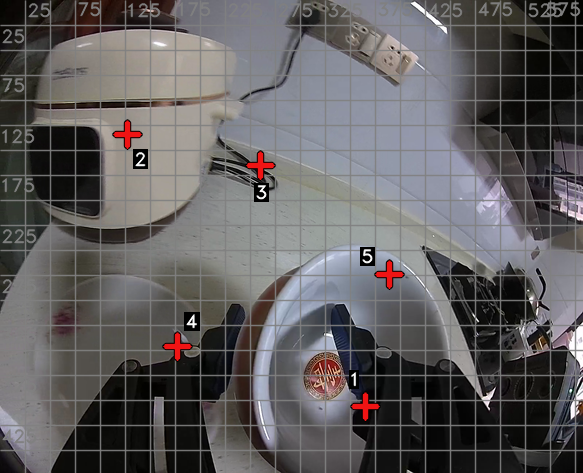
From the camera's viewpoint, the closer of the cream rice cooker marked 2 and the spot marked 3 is the cream rice cooker marked 2.
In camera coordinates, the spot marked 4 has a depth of 6 in.
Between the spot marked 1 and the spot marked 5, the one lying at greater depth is the spot marked 5.
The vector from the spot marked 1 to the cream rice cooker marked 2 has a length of 8 in.
